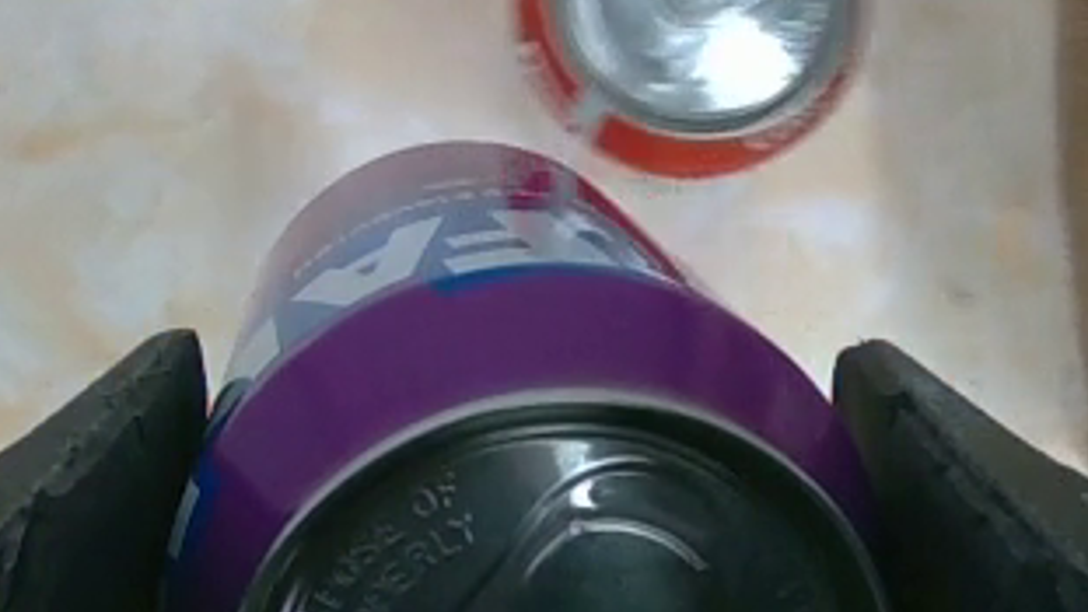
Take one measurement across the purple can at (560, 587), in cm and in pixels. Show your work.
Physical span ≈ 5.6 cm
Edges: (169, 587), (876, 587)
Span in the image = 876 - 169 = 707 px
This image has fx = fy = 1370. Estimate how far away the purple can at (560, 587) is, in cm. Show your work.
Depth = focal length * physical span / span in the image = 1370 * 5.6 / 707 = 10.9 cm
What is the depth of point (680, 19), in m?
0.237
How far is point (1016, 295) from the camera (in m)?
0.350
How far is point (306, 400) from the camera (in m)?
0.106
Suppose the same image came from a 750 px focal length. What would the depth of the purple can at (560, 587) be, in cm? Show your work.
Depth = focal length * physical span / span in the image = 750 * 5.6 / 707 = 5.9 cm
